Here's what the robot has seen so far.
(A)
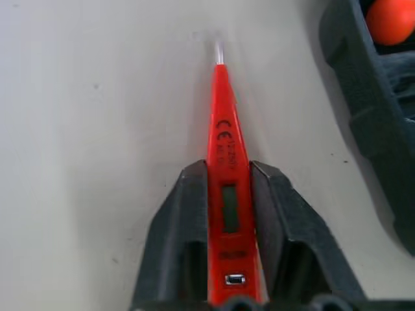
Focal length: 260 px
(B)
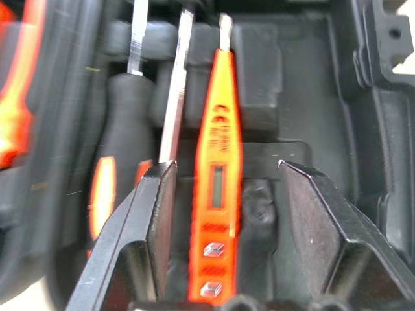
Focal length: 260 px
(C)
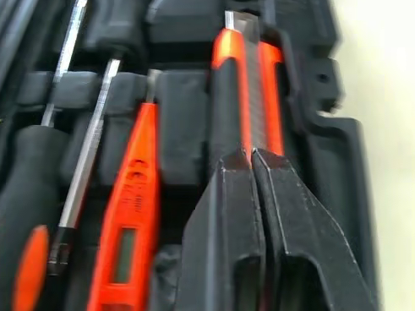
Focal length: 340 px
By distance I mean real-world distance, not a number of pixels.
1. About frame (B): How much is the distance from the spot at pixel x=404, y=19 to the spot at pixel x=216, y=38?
7.9 cm
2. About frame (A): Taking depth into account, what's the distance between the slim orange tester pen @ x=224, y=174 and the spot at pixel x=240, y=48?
6.2 cm
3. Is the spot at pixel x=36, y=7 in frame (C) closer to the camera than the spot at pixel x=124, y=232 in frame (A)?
no
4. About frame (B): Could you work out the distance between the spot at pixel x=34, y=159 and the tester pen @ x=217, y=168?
7.6 cm
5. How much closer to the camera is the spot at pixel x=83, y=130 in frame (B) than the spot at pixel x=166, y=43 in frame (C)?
4.5 cm
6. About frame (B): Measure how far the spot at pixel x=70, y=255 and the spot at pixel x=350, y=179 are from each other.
12.2 cm
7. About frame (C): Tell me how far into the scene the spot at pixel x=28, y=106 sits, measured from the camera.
14.2 cm
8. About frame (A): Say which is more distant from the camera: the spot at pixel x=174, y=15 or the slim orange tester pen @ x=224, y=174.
the spot at pixel x=174, y=15
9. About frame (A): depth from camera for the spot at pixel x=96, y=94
10.6 cm
